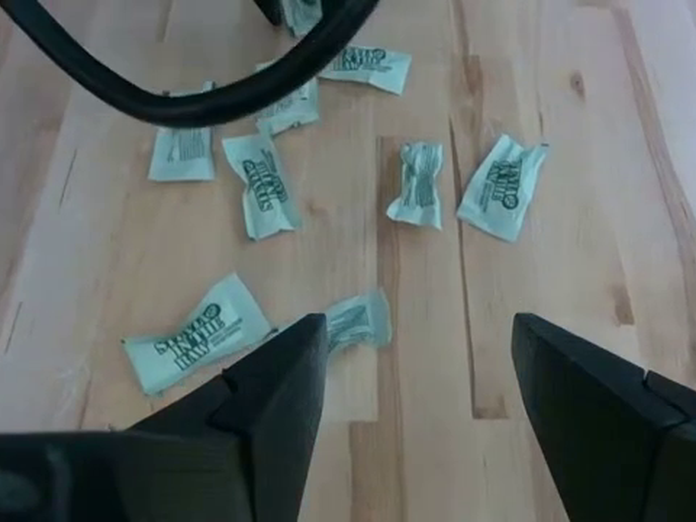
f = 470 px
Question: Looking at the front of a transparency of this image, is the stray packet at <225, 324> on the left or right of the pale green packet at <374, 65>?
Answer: Left.

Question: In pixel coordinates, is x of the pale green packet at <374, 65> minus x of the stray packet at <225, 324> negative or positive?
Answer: Positive.

